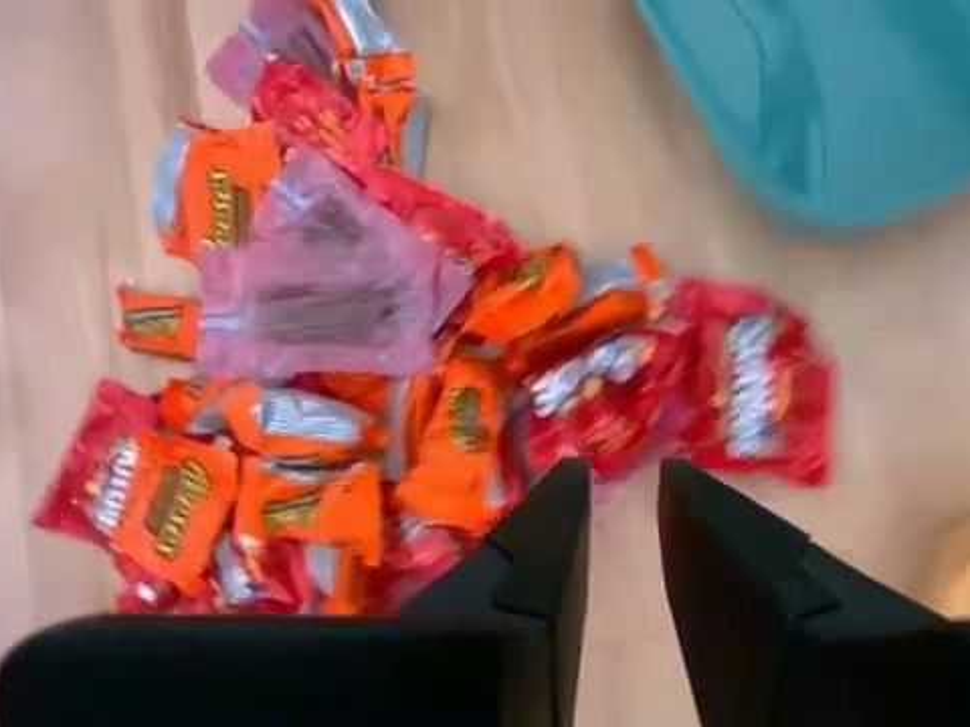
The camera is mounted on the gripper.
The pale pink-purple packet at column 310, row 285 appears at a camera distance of 29.1 centimetres.
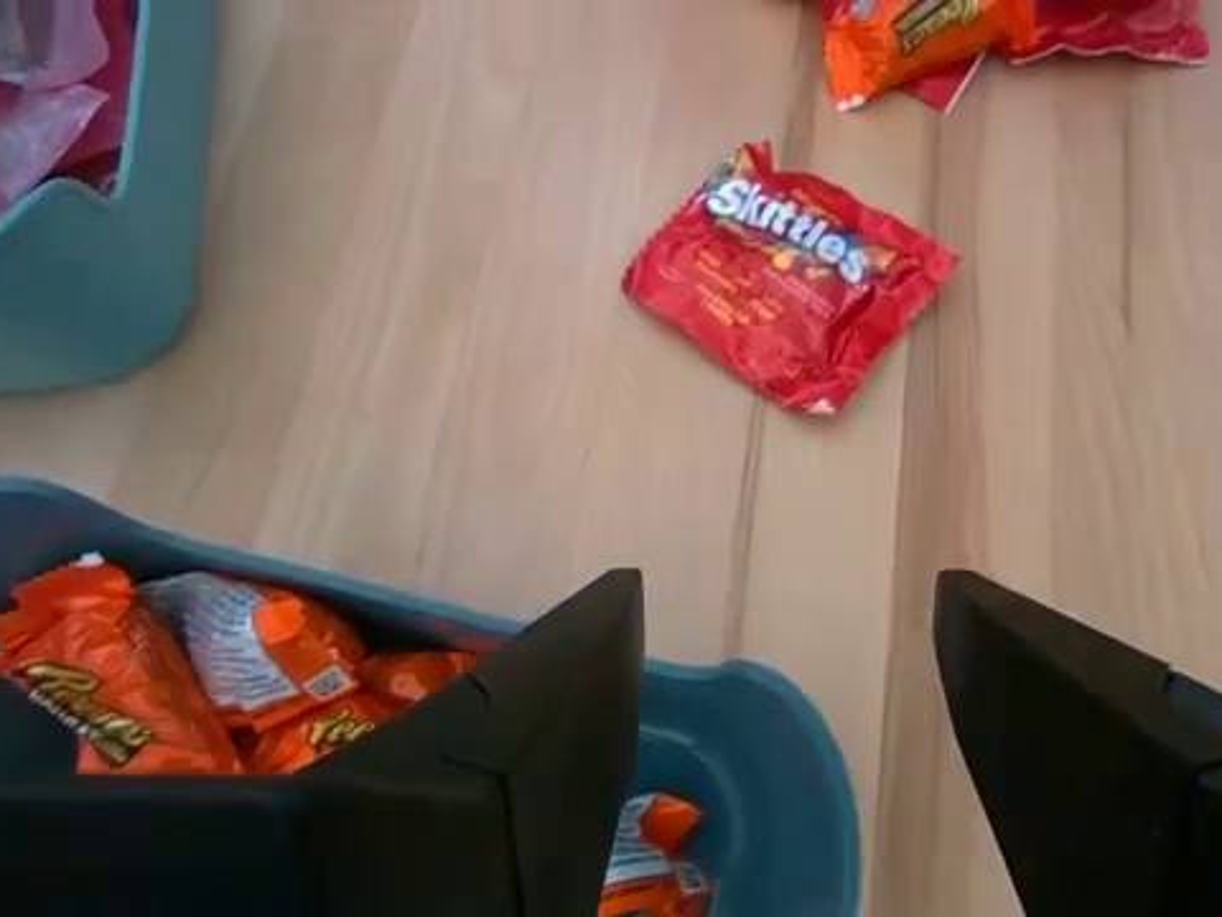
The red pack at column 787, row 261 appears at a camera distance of 26.1 centimetres.
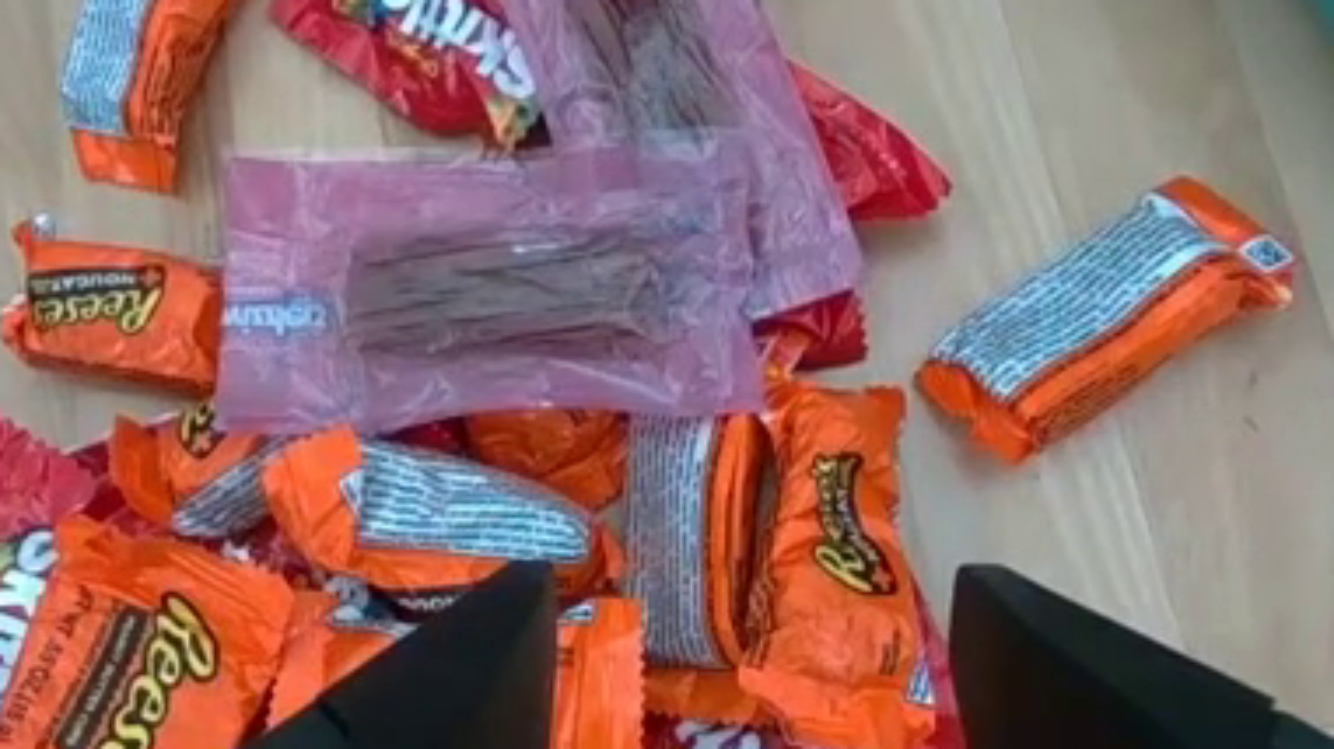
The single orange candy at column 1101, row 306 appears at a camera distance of 22.7 centimetres.
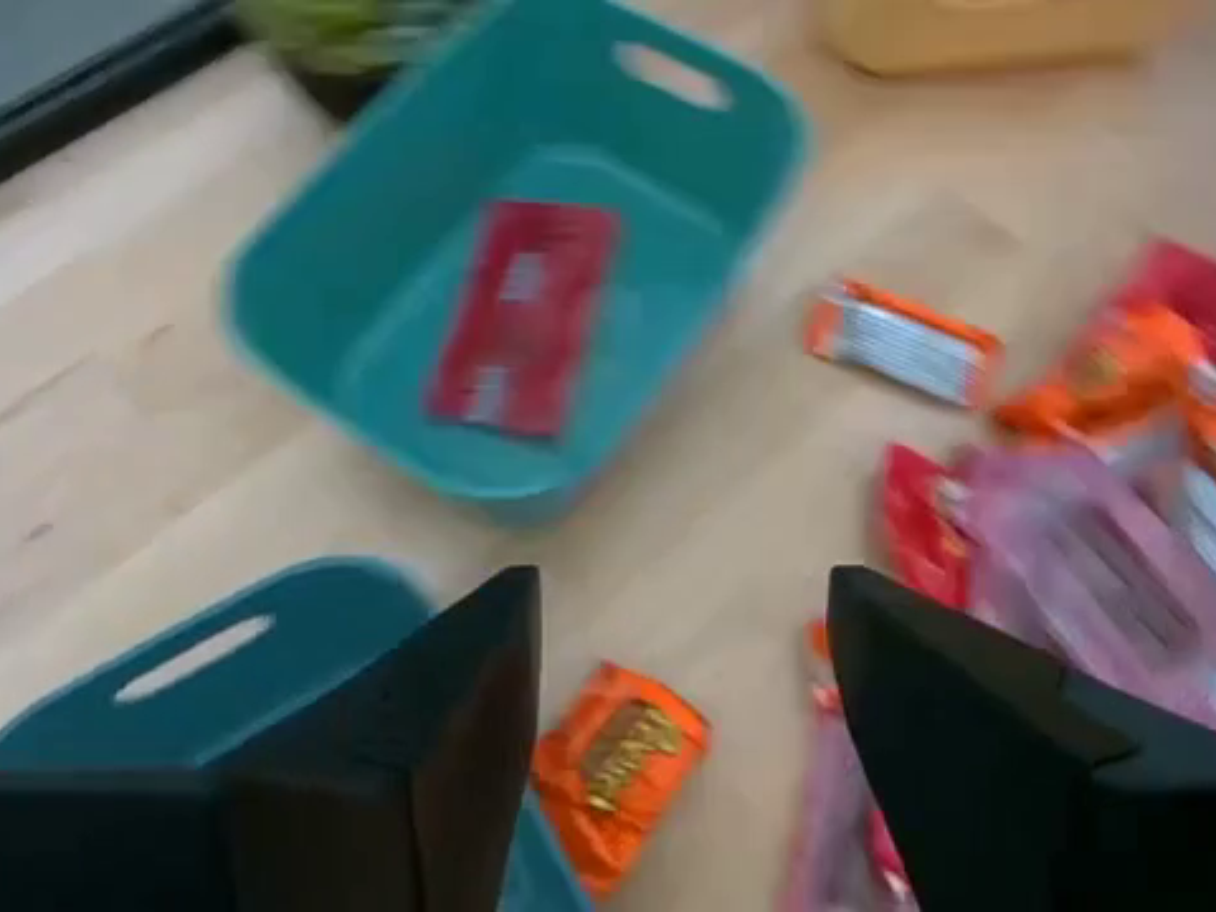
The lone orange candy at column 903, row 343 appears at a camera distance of 34.4 centimetres.
